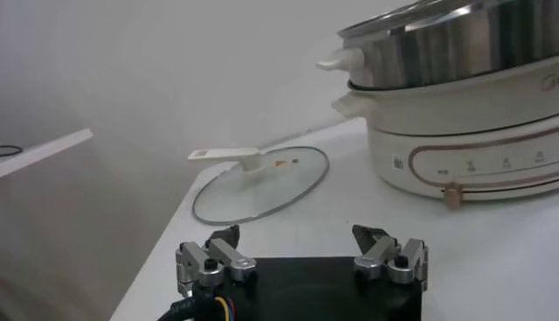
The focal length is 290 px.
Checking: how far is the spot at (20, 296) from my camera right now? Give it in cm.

approximately 103.1 centimetres

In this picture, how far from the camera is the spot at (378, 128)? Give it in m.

approximately 0.368 metres

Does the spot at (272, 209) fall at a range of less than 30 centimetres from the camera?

no

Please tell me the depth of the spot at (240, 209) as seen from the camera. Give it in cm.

approximately 50.5 centimetres

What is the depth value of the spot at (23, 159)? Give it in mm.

approximately 454 millimetres

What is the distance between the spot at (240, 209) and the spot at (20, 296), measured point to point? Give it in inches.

approximately 42.8 inches

